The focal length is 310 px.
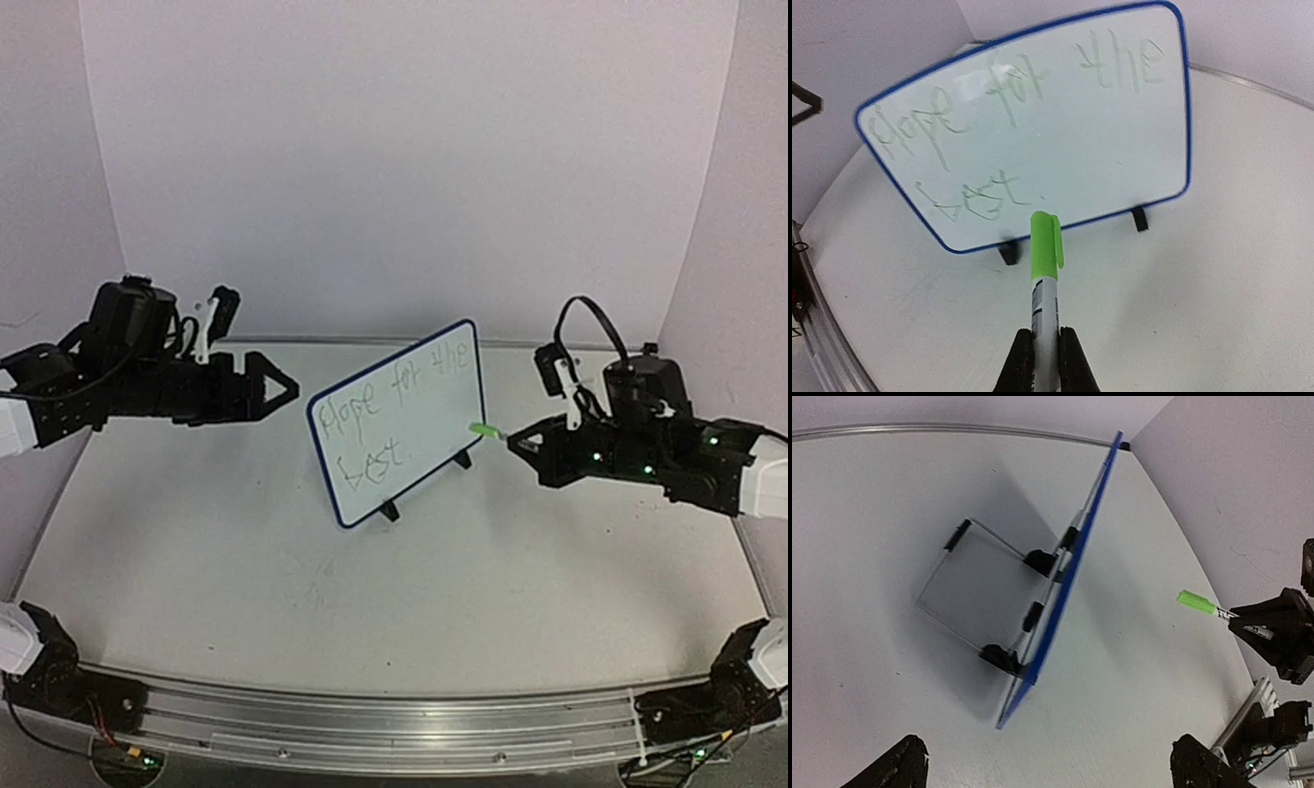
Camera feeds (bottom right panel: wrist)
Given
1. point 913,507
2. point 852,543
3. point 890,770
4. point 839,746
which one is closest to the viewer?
point 890,770

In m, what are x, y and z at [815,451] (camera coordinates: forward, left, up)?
(0.340, 0.352, 0.209)

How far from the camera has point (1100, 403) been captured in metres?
0.637

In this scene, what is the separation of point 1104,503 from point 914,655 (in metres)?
0.463

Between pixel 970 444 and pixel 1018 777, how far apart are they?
0.518 metres

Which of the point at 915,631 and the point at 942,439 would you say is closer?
the point at 915,631

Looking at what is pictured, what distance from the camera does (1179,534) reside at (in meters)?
0.724

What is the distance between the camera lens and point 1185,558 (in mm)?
692

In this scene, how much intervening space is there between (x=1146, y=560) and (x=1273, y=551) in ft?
1.049

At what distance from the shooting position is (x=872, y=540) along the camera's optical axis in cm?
34.3

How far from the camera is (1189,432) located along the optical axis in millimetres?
691

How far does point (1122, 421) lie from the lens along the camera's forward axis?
0.734 metres

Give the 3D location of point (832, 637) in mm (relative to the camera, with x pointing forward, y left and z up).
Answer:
(276, 236, -48)

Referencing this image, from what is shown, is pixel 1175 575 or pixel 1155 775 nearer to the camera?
pixel 1155 775

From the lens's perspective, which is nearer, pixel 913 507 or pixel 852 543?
pixel 852 543

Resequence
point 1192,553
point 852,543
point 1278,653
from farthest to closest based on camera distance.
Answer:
1. point 1192,553
2. point 852,543
3. point 1278,653

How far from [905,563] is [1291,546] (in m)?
0.742

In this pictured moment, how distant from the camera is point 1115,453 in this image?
27.7 centimetres

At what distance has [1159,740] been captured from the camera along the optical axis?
432mm

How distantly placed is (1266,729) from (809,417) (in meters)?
1.005

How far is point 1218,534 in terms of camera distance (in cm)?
69.4

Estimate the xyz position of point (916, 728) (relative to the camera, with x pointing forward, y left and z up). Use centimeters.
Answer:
(28.5, 14.2, -14.2)

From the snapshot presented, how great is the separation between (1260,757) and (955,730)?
2.008 feet
